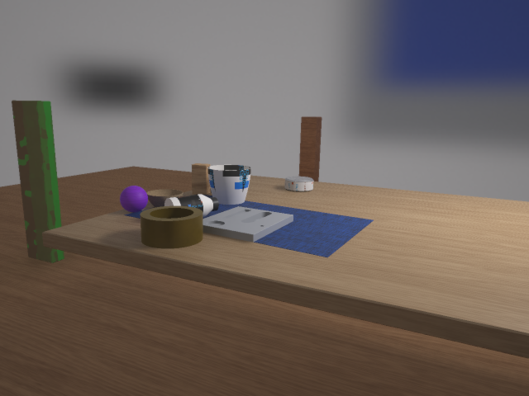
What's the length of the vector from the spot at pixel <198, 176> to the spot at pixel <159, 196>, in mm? around 198 mm
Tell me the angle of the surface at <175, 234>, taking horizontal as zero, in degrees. around 90 degrees
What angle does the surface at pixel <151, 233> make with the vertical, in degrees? around 0 degrees
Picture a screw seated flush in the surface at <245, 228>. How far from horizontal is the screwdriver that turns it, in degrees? around 89 degrees
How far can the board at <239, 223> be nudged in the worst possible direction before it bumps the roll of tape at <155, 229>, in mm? around 6 mm
